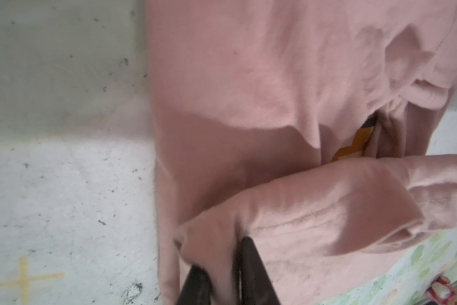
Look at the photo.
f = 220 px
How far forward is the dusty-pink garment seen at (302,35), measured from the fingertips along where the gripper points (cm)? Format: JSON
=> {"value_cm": 4.1}
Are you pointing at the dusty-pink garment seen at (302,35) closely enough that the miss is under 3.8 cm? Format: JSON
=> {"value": false}
